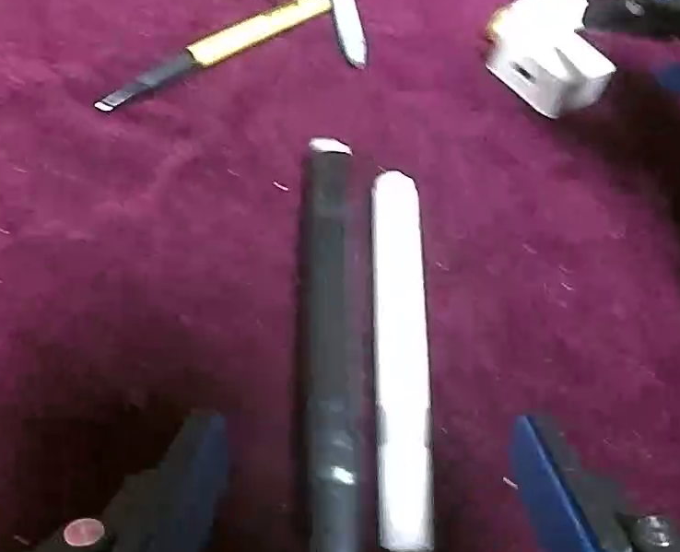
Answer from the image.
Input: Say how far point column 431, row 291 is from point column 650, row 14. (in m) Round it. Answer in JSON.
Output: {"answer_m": 0.14}
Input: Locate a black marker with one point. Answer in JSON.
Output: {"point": [332, 350]}
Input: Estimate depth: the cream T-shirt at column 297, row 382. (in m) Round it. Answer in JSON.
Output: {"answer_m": null}
